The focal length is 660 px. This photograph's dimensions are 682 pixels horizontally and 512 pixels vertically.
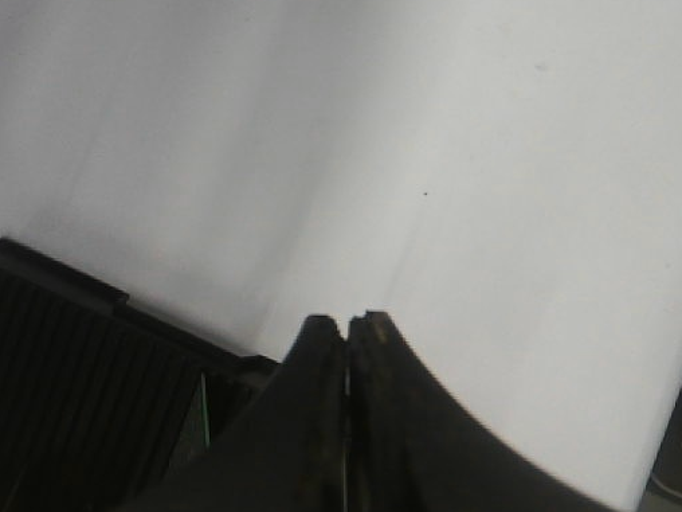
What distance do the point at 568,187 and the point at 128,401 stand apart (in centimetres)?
24.9

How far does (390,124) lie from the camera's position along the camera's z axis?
0.35 m

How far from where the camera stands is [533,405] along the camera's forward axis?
334 mm

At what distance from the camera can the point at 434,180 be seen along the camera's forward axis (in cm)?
34.8

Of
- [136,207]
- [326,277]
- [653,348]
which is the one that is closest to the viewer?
[653,348]

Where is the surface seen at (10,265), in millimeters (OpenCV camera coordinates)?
(-185, 5, 373)

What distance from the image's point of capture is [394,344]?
108mm

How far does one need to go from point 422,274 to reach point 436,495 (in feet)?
0.94

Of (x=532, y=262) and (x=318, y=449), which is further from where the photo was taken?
(x=532, y=262)

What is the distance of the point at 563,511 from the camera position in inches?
2.46

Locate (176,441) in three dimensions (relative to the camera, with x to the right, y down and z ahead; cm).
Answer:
(-8.3, 9.3, 34.0)

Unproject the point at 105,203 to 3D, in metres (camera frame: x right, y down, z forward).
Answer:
(-0.139, -0.031, 0.389)

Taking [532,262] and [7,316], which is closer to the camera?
[532,262]

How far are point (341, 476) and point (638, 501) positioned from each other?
28.5 centimetres

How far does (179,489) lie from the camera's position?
66 millimetres

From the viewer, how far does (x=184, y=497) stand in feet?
0.21

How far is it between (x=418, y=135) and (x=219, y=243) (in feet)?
0.42

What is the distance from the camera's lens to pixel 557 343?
332 mm

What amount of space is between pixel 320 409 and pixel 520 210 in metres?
0.27

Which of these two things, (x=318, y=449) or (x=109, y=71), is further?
(x=109, y=71)

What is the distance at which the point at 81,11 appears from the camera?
398mm

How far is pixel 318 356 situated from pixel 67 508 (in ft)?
1.01

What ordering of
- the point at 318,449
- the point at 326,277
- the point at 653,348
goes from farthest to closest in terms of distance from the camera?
the point at 326,277
the point at 653,348
the point at 318,449
